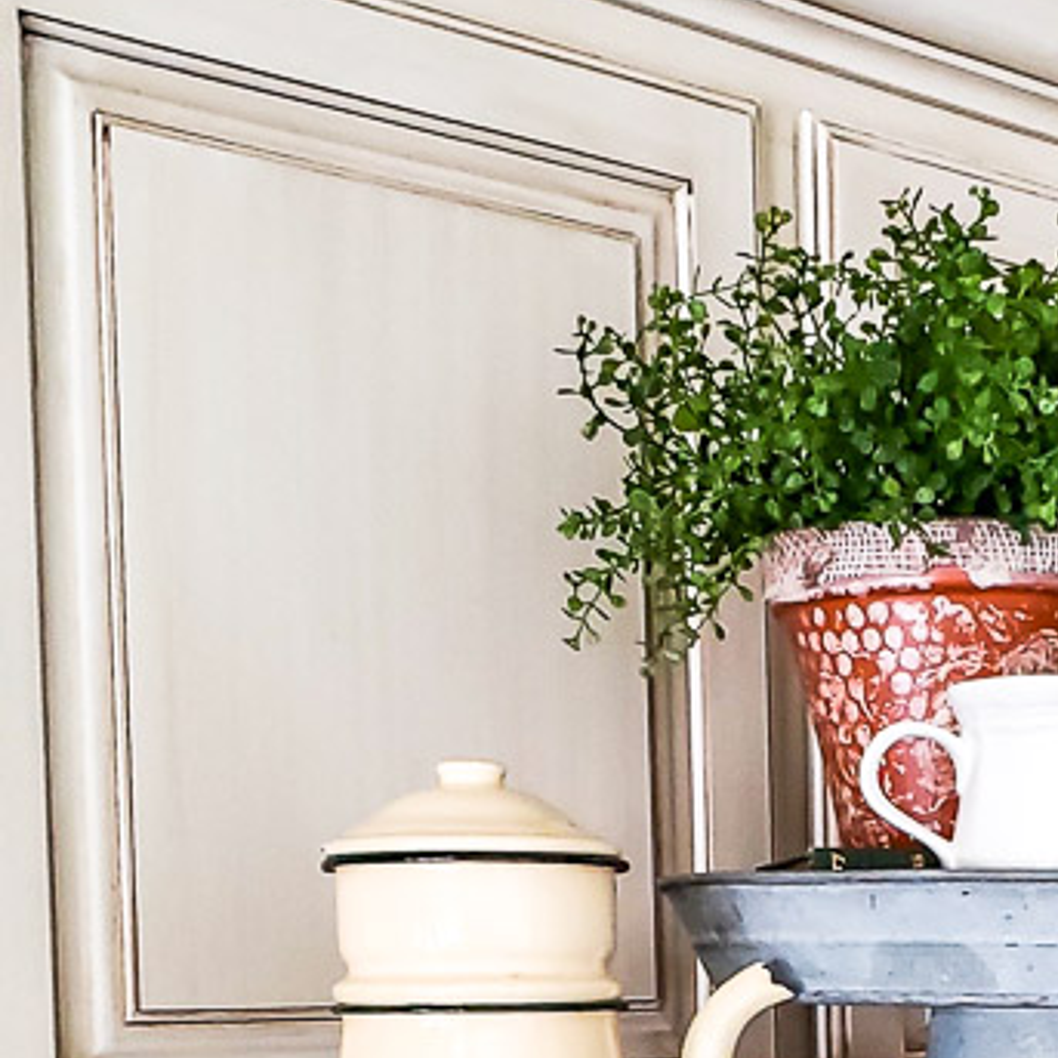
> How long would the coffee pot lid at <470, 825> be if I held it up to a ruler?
Estimated 0.3 feet.
